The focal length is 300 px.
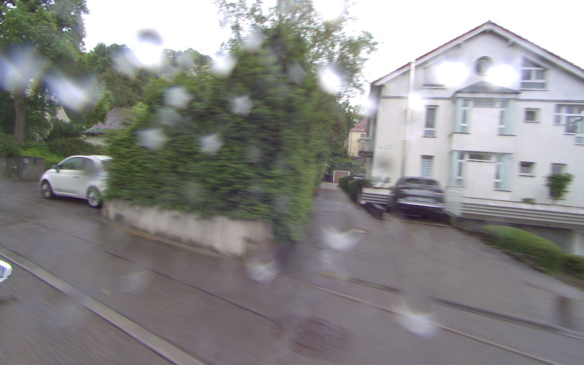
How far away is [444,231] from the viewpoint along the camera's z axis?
945 cm

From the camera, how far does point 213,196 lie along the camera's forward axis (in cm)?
560

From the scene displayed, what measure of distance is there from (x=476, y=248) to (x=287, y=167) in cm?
567

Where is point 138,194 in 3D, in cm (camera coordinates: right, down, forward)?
(-352, 8, 683)

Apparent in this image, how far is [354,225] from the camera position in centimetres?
929

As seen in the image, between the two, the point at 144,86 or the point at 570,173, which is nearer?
the point at 144,86

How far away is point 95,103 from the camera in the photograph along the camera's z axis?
55.4 ft

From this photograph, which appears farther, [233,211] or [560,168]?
[560,168]

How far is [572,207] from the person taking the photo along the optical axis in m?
13.8

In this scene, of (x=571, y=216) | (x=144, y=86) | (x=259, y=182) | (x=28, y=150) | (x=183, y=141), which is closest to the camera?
(x=259, y=182)

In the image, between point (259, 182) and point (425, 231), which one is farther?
point (425, 231)

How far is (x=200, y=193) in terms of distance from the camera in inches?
230

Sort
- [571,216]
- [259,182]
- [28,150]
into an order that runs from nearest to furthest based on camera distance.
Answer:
[259,182], [571,216], [28,150]

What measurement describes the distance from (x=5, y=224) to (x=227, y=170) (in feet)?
15.0

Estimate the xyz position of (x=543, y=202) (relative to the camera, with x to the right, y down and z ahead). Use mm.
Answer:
(12629, 550, 15145)

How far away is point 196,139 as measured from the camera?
5750 mm

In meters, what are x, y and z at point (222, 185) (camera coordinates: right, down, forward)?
(-1.32, -0.09, 5.60)

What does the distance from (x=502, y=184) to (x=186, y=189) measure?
15804 mm

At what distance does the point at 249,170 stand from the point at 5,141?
1587 centimetres

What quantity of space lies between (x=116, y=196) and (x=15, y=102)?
1440cm

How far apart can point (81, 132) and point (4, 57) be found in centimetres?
2558

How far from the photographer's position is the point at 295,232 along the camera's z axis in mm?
6999

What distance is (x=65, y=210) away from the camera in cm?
823
